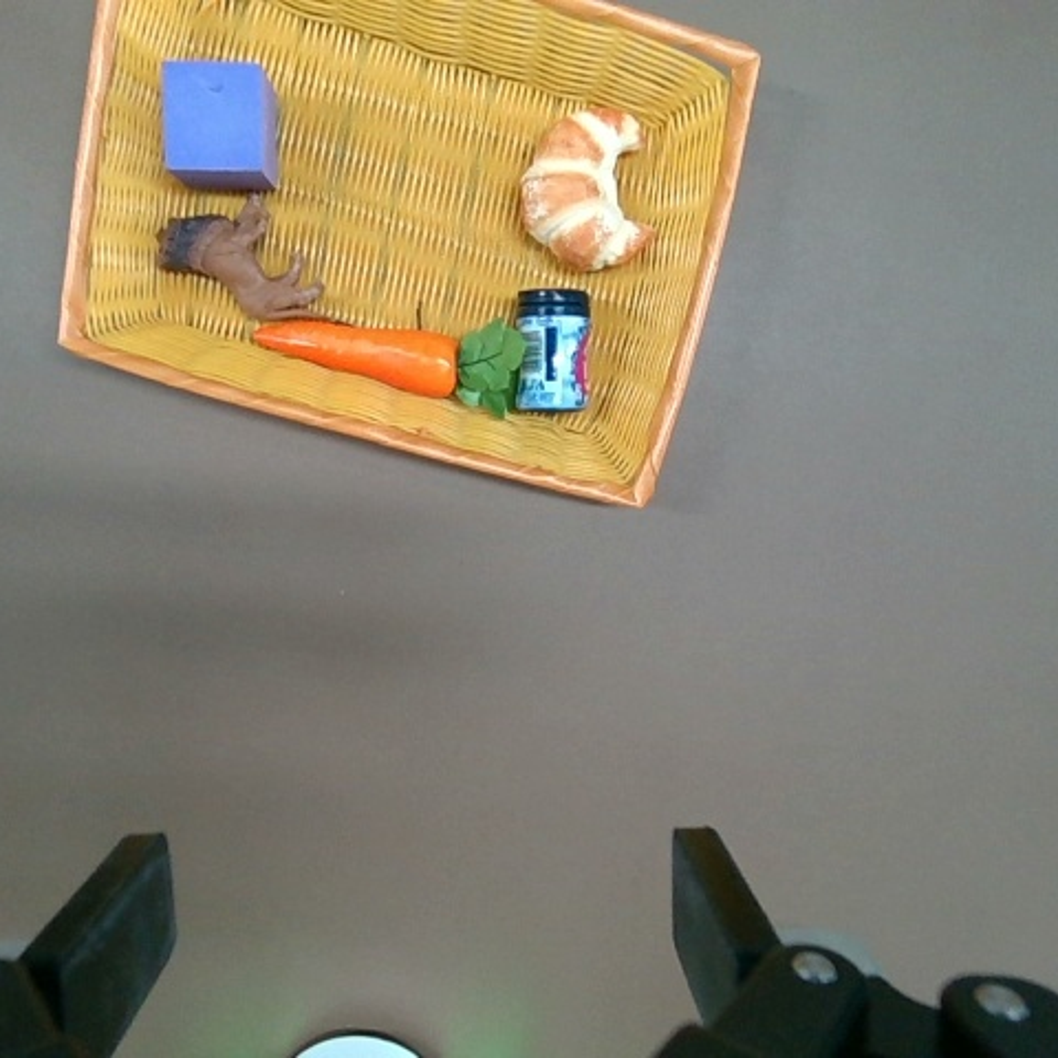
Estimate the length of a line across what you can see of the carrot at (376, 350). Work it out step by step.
Real span ≈ 13.3 cm
Edge pixels: (270, 324), (458, 371)
Span in the image = √((458 - 270)² + (371 - 324)²) = 194 px
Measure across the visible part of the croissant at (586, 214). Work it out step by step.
Real span ≈ 9.9 cm
Edge pixels: (575, 112), (593, 270)
Span in the image = √((593 - 575)² + (270 - 112)²) = 159 px
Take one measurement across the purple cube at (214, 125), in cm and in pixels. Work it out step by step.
Real span ≈ 6.7 cm
Edge pixels: (163, 127), (275, 123)
Span in the image = √((275 - 163)² + (127 - 123)²) = 112 px
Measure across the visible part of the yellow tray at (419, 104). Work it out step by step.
Real span ≈ 39.5 cm
Edge pixels: (82, 121), (713, 279)
Span in the image = √((713 - 82)² + (279 - 121)²) = 650 px
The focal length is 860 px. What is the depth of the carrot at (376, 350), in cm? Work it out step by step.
Distance from the camera = focal length × real span / span in the image = 860 × 13.3 / 194 = 59.0 cm
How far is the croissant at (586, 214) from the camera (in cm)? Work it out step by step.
Distance from the camera = focal length × real span / span in the image = 860 × 9.9 / 159 = 53.5 cm
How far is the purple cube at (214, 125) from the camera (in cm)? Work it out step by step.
Distance from the camera = focal length × real span / span in the image = 860 × 6.7 / 112 = 51.4 cm
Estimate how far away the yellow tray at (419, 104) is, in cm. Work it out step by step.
Distance from the camera = focal length × real span / span in the image = 860 × 39.5 / 650 = 52.3 cm
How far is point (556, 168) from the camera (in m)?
0.544
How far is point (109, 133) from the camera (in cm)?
51.5
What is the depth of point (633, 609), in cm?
62.8
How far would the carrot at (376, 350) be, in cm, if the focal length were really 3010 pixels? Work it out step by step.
Distance from the camera = focal length × real span / span in the image = 3010 × 13.3 / 194 = 206.4 cm
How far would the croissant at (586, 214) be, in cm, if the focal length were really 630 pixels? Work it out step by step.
Distance from the camera = focal length × real span / span in the image = 630 × 9.9 / 159 = 39.2 cm
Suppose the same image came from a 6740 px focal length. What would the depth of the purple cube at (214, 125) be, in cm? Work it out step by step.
Distance from the camera = focal length × real span / span in the image = 6740 × 6.7 / 112 = 403.2 cm
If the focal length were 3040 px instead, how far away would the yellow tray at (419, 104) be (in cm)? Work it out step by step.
Distance from the camera = focal length × real span / span in the image = 3040 × 39.5 / 650 = 184.7 cm
